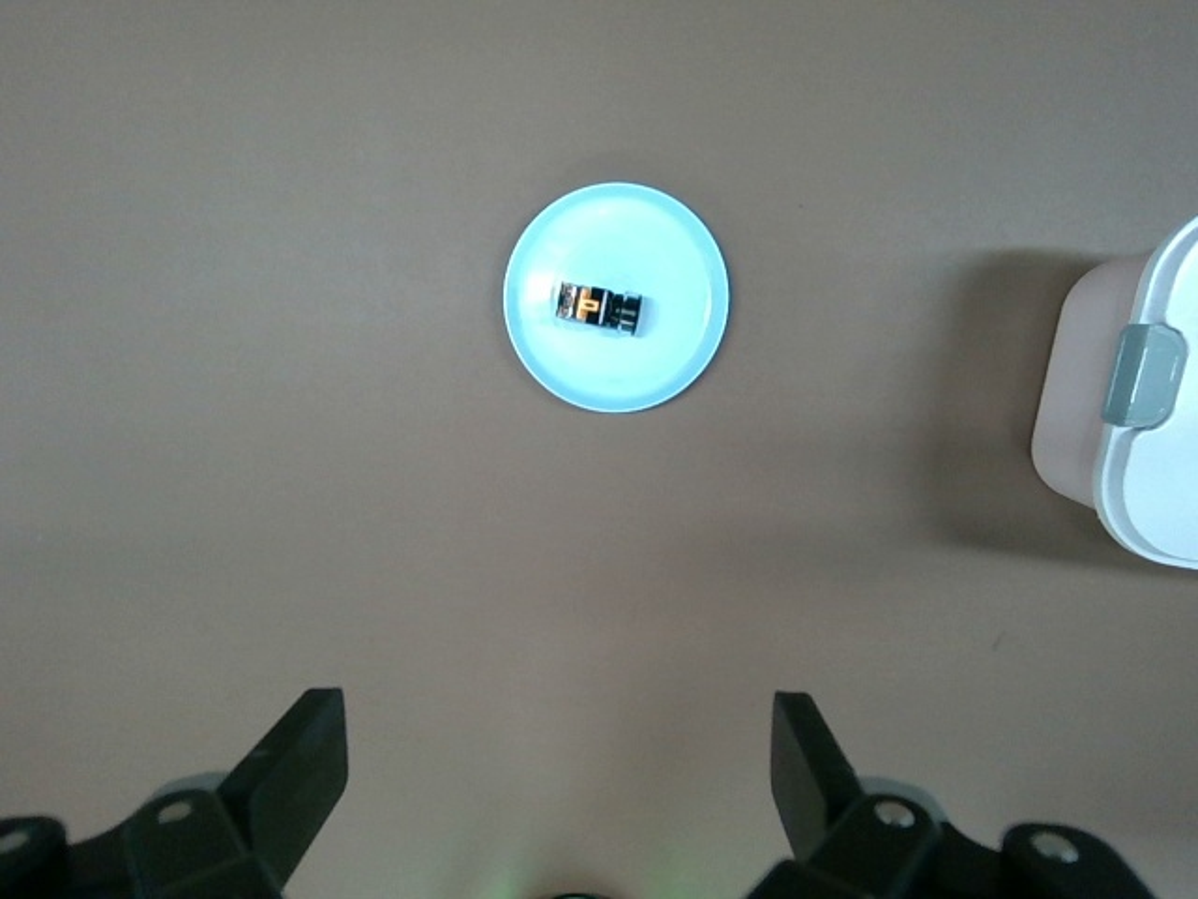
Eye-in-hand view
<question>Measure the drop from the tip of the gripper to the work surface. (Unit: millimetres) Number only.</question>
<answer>476</answer>
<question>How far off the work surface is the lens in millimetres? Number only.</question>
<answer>629</answer>
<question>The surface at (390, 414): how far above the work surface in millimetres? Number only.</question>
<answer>0</answer>
